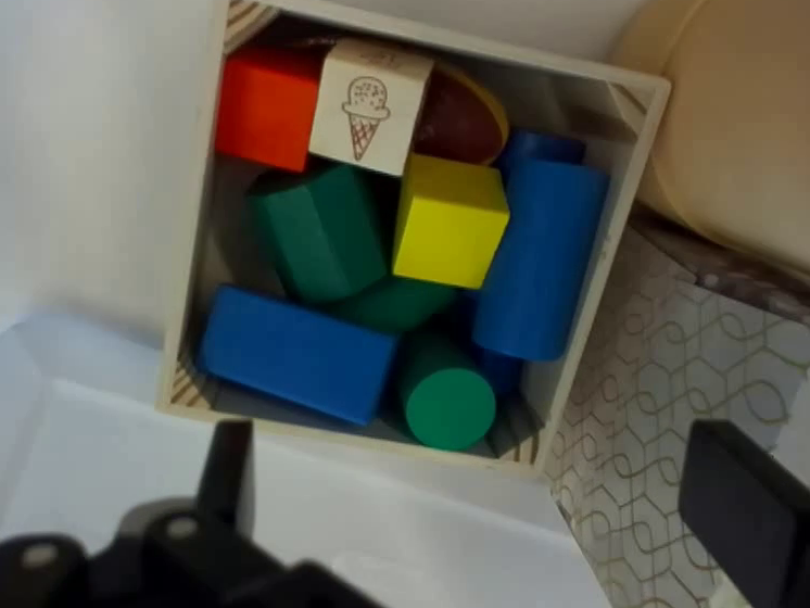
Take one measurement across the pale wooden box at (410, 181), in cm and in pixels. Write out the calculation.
Actual size ≈ 12.9 cm
Edges: (351, 442), (445, 29)
Apparent size = √((445 − 351)² + (442 − 29)²) = 424 px
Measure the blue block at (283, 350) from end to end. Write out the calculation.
Actual size ≈ 5.9 cm
Edges: (207, 326), (385, 383)
Apparent size = √((385 − 207)² + (383 − 326)²) = 187 px
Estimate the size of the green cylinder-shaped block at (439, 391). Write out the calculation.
Actual size ≈ 4.2 cm
Edges: (405, 340), (473, 443)
Apparent size = √((473 − 405)² + (443 − 340)²) = 123 px
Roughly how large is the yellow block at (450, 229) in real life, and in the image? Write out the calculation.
Actual size ≈ 3.9 cm
Edges: (441, 282), (462, 163)
Apparent size = √((462 − 441)² + (282 − 163)²) = 121 px
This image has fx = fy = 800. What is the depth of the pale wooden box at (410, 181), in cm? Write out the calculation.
Depth = focal length × actual size ÷ apparent size = 800 × 12.9 ÷ 424 = 24.3 cm
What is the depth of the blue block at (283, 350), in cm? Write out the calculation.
Depth = focal length × actual size ÷ apparent size = 800 × 5.9 ÷ 187 = 25.2 cm
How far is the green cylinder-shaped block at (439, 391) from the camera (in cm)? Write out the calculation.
Depth = focal length × actual size ÷ apparent size = 800 × 4.2 ÷ 123 = 27.3 cm
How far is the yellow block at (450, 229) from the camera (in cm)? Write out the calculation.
Depth = focal length × actual size ÷ apparent size = 800 × 3.9 ÷ 121 = 25.8 cm
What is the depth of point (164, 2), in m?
0.268
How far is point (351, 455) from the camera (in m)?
0.322
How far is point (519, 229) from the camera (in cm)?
24.7
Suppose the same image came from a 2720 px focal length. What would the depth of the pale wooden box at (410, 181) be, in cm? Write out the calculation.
Depth = focal length × actual size ÷ apparent size = 2720 × 12.9 ÷ 424 = 82.8 cm
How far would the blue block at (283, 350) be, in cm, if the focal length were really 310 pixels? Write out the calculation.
Depth = focal length × actual size ÷ apparent size = 310 × 5.9 ÷ 187 = 9.8 cm
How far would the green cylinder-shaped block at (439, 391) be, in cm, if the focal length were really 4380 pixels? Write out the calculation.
Depth = focal length × actual size ÷ apparent size = 4380 × 4.2 ÷ 123 = 149.6 cm
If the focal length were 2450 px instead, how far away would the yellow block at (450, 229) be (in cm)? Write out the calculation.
Depth = focal length × actual size ÷ apparent size = 2450 × 3.9 ÷ 121 = 79.0 cm
